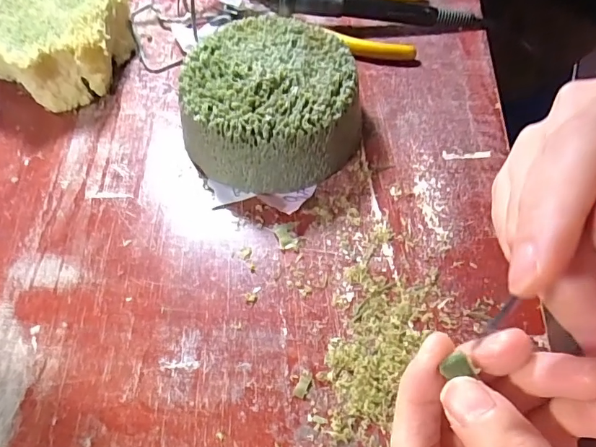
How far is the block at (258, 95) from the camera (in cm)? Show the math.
Endpoints: (179, 107), (361, 107)
True span ≈ 11.0 cm
Apparent span = 361 - 179 = 182 px
Focal length ≈ 440 px
Depth = focal length × true span / apparent span = 440 × 11.0 / 182 = 26.6 cm
